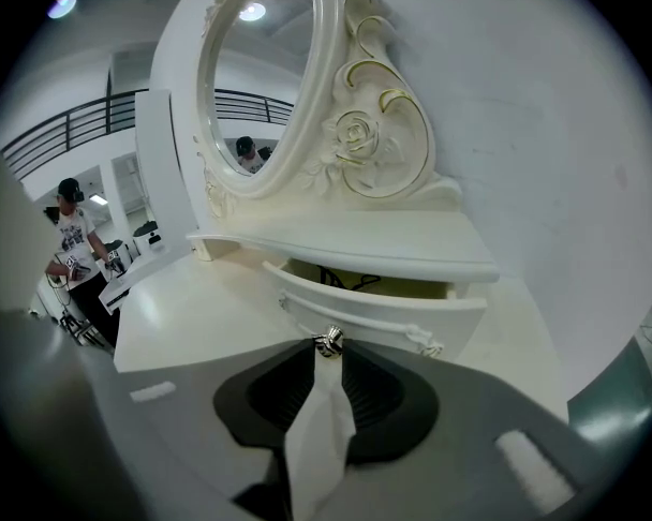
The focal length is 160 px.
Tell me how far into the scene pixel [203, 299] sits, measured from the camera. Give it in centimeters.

25.4 cm

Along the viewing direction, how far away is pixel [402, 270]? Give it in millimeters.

85 mm

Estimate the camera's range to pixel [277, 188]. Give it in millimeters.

281 mm

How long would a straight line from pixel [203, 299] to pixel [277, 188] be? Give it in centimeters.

25.1 cm

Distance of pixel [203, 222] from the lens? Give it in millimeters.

838 mm

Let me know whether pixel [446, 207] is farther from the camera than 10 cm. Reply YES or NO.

YES

